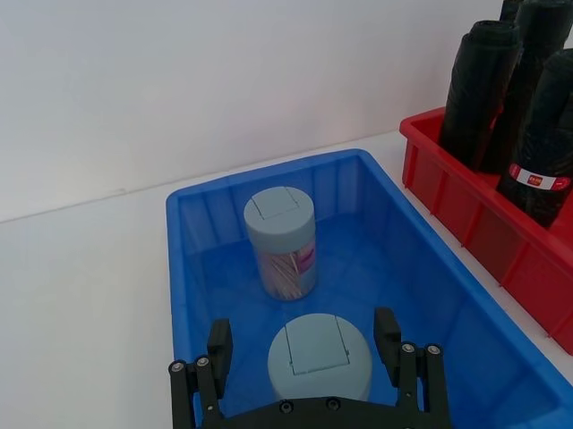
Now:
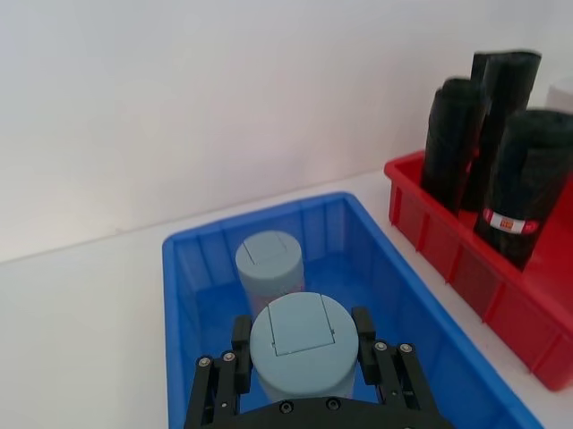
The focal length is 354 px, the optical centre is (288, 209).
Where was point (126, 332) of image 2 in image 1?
[131, 291]
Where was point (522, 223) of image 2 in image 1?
[552, 179]
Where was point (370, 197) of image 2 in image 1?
[382, 158]
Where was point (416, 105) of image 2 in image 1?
[435, 61]
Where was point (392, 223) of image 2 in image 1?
[405, 186]
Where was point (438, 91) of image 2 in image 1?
[465, 36]
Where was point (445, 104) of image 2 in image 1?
[473, 49]
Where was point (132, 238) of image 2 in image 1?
[135, 198]
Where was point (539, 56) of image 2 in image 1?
out of view
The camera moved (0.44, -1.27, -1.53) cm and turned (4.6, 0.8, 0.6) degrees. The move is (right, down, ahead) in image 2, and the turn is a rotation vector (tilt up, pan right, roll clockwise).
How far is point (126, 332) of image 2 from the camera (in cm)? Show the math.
In image 1: (131, 291)
Lens distortion: small
With the camera's turn undone = (131, 291) rotated by (-4.6, -0.8, -0.6) degrees = (122, 324)
Shift in y = 324 - 332 = -8 px, too small to triangulate
Depth by eye: about 30.8 cm
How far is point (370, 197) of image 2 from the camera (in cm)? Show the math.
In image 1: (382, 158)
Lens distortion: small
With the camera's turn undone = (382, 158) rotated by (-4.6, -0.8, -0.6) degrees = (376, 186)
Shift in y = 186 - 197 = -11 px
Pixels from centre = 186 - 209 = -23 px
Depth = (focal length * move down - pixels from centre * move ahead) / shift = (354 * (-1.27) - (-23) * (-1.53)) / (-11) = (-449.58 - 35.19) / (-11) = -484.77 / (-11) = 44.1 cm
